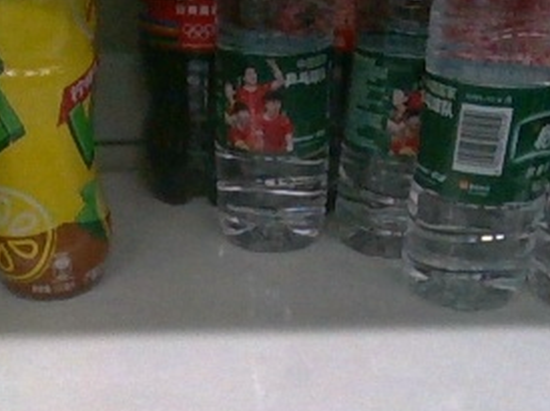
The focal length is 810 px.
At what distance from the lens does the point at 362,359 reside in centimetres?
37.5

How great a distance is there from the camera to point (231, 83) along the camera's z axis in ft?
1.44

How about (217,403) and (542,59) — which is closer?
(217,403)

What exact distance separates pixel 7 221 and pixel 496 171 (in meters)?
0.23

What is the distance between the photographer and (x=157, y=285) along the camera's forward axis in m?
0.43

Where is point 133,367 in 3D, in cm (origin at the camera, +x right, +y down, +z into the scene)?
(-6.4, 7.4, 35.9)

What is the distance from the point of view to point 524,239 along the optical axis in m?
0.41

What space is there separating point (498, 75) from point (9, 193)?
0.23 metres

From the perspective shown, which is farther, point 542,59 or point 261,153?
point 261,153

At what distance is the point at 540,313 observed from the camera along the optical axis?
1.365 ft

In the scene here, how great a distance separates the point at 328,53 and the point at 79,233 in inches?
6.31

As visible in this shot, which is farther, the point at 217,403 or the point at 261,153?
the point at 261,153

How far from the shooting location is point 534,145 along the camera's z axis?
382 millimetres

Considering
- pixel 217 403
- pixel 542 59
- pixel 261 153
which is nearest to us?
pixel 217 403

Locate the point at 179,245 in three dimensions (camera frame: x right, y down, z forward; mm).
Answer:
(-56, 25, 478)

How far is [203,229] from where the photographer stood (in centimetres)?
50.0

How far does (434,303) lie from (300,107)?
0.12 m

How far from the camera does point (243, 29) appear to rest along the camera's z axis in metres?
0.43

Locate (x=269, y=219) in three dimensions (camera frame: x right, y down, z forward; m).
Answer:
(-0.003, 0.009, 0.463)

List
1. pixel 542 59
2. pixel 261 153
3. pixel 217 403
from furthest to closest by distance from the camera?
pixel 261 153 → pixel 542 59 → pixel 217 403

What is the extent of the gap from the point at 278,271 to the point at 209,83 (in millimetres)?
118

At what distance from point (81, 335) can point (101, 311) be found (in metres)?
0.02

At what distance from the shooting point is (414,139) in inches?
17.18
